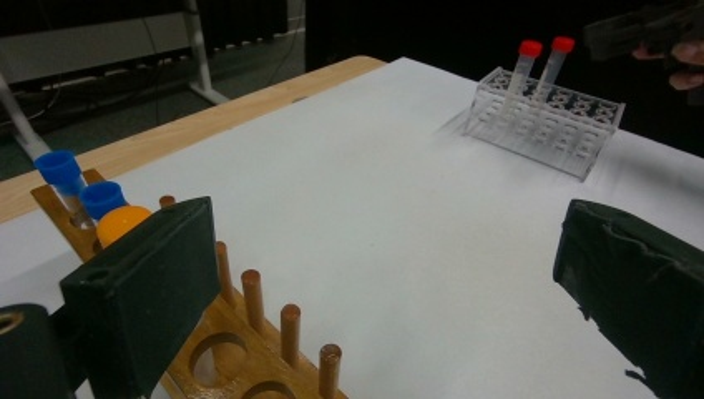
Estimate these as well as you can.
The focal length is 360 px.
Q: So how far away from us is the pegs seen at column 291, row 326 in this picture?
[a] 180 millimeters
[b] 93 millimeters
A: a
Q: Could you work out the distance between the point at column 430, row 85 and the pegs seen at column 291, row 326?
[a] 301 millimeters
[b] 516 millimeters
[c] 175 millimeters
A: b
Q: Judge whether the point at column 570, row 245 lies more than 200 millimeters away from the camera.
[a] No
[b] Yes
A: a
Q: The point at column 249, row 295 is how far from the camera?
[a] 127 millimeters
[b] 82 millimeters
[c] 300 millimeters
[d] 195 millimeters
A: d
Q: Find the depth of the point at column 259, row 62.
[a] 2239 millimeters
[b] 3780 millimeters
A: a
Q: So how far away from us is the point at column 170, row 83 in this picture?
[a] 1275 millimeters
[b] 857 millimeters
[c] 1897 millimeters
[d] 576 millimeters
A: c
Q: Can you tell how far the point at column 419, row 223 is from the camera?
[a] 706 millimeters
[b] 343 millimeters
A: b
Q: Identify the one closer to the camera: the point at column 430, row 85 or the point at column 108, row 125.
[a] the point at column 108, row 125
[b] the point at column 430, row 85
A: b
